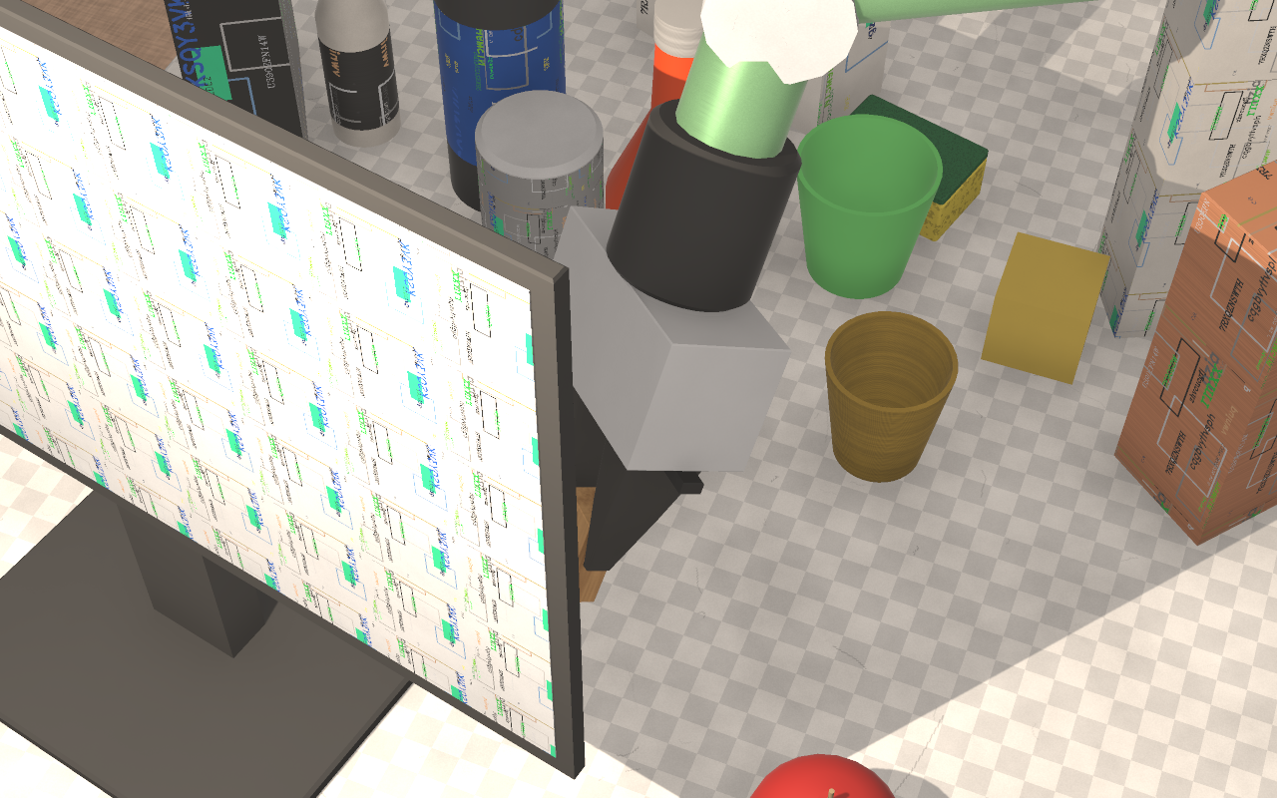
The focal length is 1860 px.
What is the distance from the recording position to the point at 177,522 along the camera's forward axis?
2.779 ft

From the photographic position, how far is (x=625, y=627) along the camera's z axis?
3.227 ft

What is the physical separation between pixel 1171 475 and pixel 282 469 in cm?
51.1

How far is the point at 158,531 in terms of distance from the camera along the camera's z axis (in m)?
0.897

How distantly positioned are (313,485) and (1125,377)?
1.809 ft

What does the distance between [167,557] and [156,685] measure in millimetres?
78

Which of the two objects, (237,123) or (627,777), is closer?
(237,123)

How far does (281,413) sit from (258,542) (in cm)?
11.7

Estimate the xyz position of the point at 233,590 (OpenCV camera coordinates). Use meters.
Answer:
(-0.202, 0.095, 0.927)

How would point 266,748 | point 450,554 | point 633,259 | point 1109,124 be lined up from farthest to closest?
point 1109,124 > point 266,748 > point 633,259 > point 450,554

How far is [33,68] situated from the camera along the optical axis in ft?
2.098

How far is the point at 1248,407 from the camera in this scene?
36.61 inches

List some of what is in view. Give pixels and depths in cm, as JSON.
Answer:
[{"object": "can", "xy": [538, 166], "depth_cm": 104.8}]

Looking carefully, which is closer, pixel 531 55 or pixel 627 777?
pixel 627 777

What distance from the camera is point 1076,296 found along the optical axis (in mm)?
1061

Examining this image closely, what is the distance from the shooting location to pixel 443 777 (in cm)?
92.7

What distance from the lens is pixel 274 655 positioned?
96.0 cm

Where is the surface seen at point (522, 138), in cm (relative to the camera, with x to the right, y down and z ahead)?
(-6.6, -14.9, 106.2)
